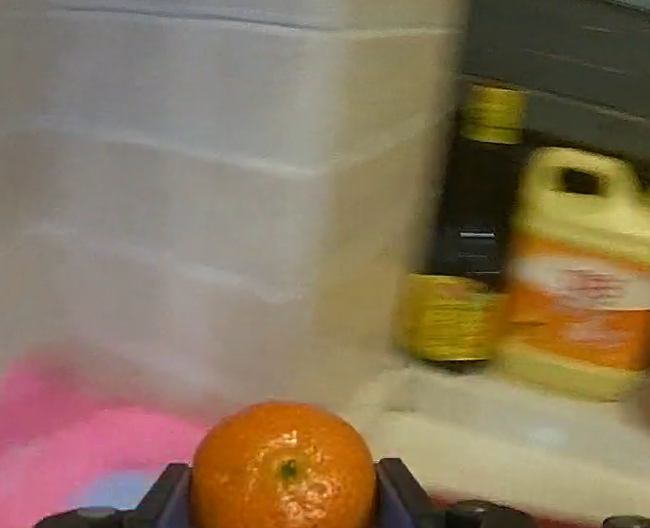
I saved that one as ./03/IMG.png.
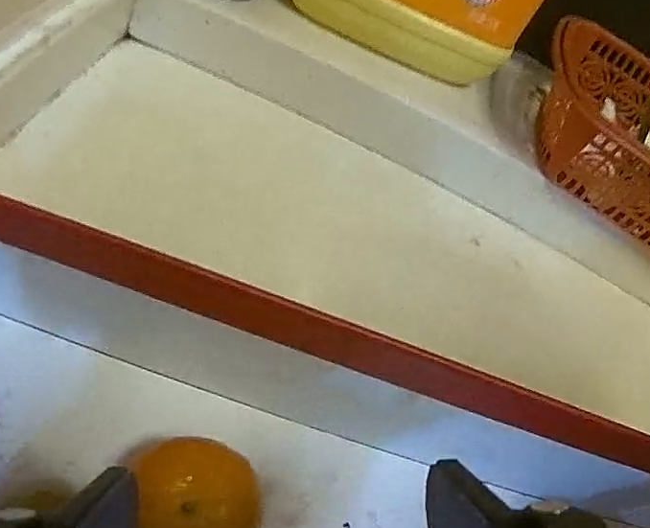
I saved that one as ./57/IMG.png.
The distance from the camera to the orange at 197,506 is 191 mm.
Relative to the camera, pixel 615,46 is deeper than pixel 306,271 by 95 mm.
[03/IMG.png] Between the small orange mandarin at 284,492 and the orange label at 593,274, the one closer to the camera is the small orange mandarin.
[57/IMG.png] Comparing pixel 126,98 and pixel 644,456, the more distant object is pixel 126,98.
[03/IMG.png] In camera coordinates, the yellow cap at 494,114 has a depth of 614 mm.
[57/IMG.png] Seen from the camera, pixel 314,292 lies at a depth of 353 mm.
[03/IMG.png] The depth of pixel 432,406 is 695 mm.
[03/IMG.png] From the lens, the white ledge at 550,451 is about 653 mm away.
